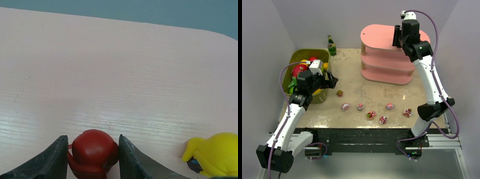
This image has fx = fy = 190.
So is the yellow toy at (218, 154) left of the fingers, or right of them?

right

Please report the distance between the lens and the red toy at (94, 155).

12.7 centimeters

